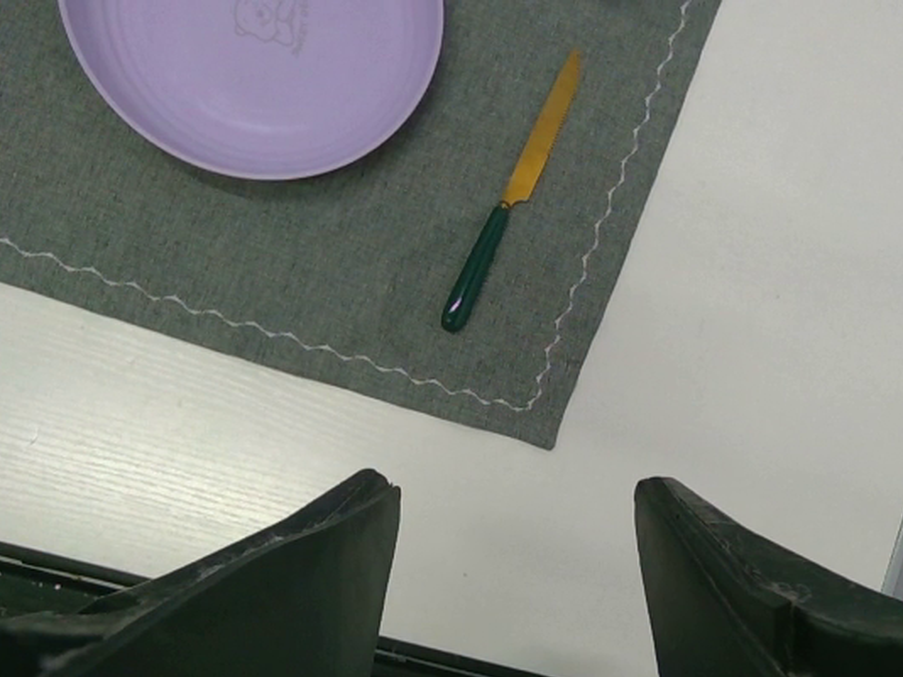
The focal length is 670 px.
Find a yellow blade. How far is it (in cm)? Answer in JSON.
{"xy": [535, 156], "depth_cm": 41.5}
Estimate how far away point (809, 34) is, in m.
0.45
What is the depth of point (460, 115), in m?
0.41
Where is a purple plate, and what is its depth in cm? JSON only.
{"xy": [249, 88], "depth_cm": 37.8}
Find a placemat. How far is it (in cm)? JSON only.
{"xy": [320, 278], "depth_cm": 39.4}
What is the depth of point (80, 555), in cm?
37.4
